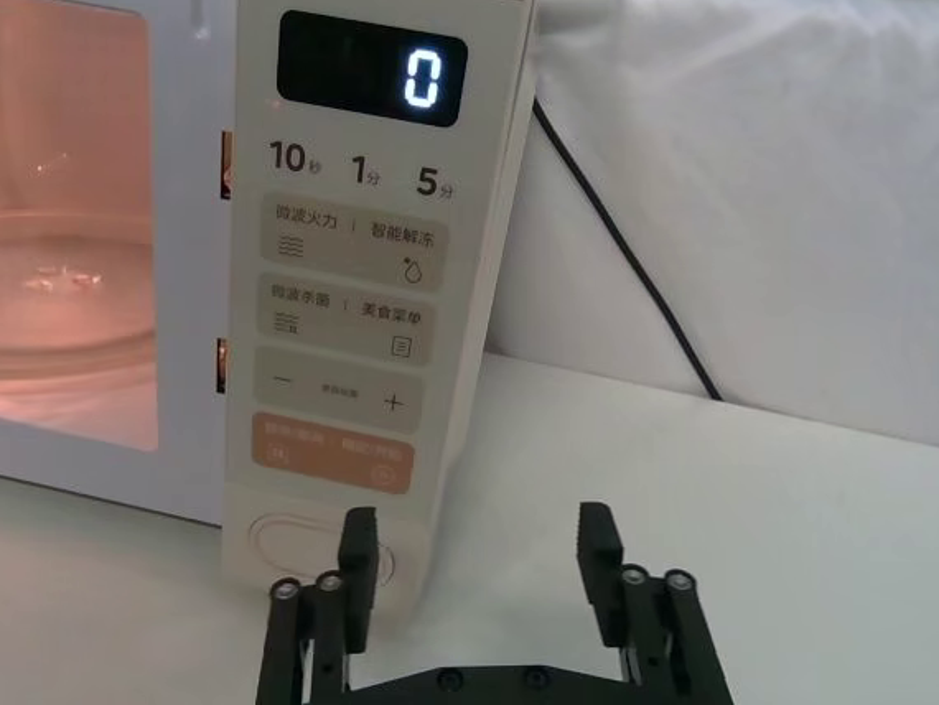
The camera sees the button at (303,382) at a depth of 22.7 cm.
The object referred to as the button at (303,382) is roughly 6.0 cm long.
